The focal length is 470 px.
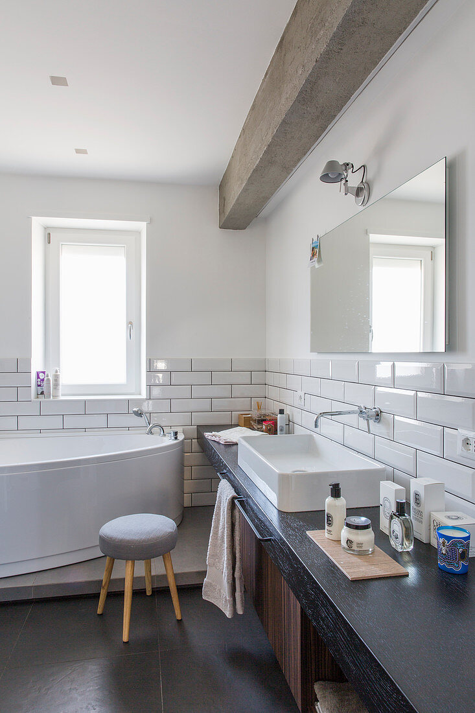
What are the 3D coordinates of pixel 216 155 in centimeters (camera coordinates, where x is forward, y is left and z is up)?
(315, 14, 134)

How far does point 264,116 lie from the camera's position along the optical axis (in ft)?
7.42

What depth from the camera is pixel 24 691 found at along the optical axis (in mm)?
1881

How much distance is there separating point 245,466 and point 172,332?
178 centimetres

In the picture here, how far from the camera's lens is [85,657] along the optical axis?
2090 mm

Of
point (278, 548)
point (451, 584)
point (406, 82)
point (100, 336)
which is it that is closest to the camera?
point (451, 584)

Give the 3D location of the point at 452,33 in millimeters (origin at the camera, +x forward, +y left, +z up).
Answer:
(1462, -666, 1000)

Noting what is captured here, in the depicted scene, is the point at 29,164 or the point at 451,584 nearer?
the point at 451,584

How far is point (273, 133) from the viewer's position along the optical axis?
6.97 ft

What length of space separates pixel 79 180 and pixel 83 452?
2.07 metres

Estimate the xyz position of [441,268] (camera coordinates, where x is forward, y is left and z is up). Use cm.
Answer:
(151, -65, 28)

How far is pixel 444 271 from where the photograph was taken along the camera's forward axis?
59.2 inches

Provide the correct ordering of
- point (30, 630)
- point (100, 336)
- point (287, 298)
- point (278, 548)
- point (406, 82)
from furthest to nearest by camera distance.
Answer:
1. point (100, 336)
2. point (287, 298)
3. point (30, 630)
4. point (406, 82)
5. point (278, 548)

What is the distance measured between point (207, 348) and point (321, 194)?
1.60m

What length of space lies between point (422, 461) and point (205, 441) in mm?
1758

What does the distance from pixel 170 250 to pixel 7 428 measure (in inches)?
71.3

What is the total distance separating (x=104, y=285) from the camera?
12.8 feet

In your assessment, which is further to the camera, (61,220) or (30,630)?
(61,220)

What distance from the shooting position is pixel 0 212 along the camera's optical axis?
11.5 ft

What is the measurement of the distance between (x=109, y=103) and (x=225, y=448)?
201 centimetres

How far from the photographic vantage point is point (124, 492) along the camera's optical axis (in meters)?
2.94

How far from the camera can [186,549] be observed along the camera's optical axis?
9.68 ft
